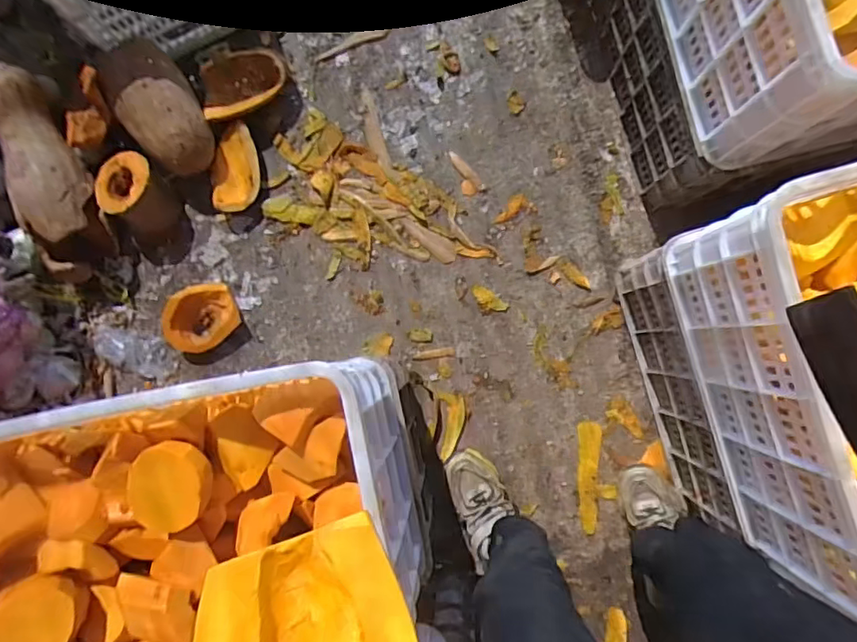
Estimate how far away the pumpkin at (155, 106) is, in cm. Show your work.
Opposite edges: (122, 42), (191, 175)
True size ~ 28.5 cm
Size in pixels = sqrt((191 - 122)**2 + (175 - 42)**2) = 150 px
Focal length ~ 550 px
Distance from the camera = focal length * true size / size in pixels = 550 * 28.5 / 150 = 104.5 cm
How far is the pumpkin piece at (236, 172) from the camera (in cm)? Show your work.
Opposite edges: (235, 122), (238, 212)
True size ~ 17.9 cm
Size in pixels = sqrt((238 - 235)**2 + (212 - 122)**2) = 90 px
Distance from the camera = focal length * true size / size in pixels = 550 * 17.9 / 90 = 109.4 cm
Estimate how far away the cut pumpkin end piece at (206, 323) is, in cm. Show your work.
Opposite edges: (160, 318), (242, 318)
True size ~ 16.0 cm
Size in pixels = 242 - 160 = 82 px
Distance from the camera = focal length * true size / size in pixels = 550 * 16.0 / 82 = 107.3 cm
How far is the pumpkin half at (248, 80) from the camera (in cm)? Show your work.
Opposite edges: (200, 77), (287, 77)
True size ~ 16.9 cm
Size in pixels = 287 - 200 = 87 px
Distance from the camera = focal length * true size / size in pixels = 550 * 16.9 / 87 = 106.8 cm
